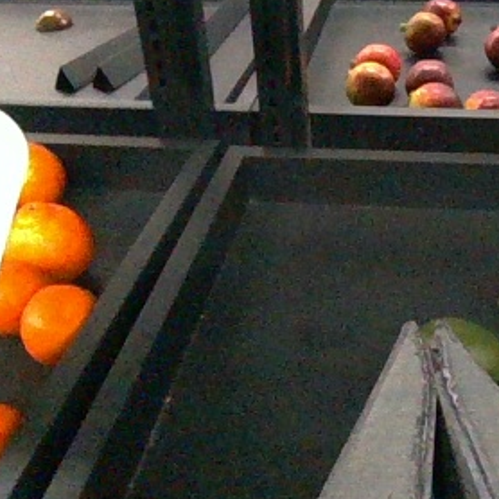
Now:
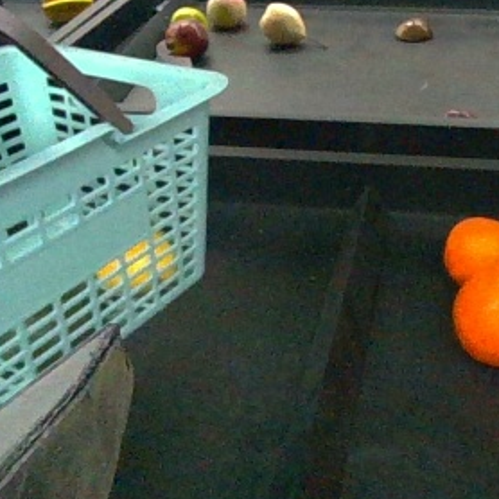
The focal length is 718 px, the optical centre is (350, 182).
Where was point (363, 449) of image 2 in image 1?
hidden
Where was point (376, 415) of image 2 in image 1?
hidden
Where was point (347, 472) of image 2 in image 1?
out of view
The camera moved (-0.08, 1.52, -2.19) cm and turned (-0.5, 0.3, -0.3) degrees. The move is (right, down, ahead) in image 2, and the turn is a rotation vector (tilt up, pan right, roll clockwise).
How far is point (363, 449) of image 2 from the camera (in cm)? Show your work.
In image 1: hidden, so can't triangulate
Depth by eye ≈ 60.3 cm
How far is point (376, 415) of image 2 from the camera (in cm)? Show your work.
In image 1: hidden, so can't triangulate
Depth by eye ≈ 63.3 cm
